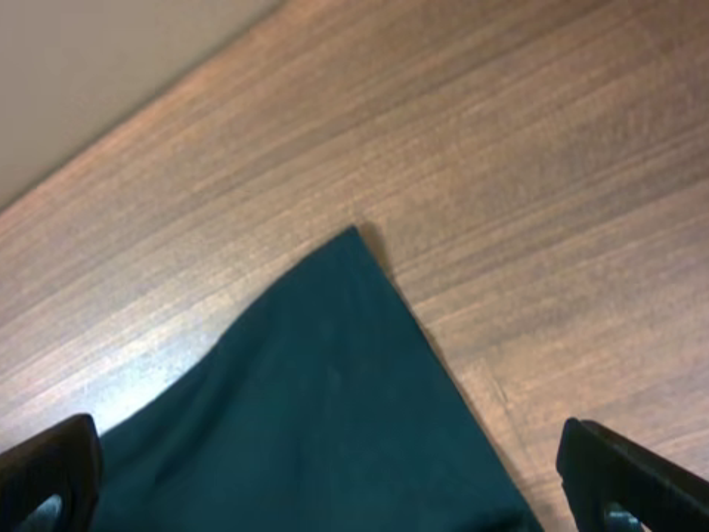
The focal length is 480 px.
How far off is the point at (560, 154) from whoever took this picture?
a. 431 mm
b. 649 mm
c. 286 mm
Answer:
c. 286 mm
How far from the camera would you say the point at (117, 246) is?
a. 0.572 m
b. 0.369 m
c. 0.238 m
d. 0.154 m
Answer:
b. 0.369 m
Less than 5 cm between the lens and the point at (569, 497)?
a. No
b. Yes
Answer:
a. No
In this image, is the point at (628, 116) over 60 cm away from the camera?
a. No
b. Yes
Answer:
a. No
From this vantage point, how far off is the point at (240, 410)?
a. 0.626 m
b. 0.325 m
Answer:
b. 0.325 m
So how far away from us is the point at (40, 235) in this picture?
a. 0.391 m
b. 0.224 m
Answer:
a. 0.391 m
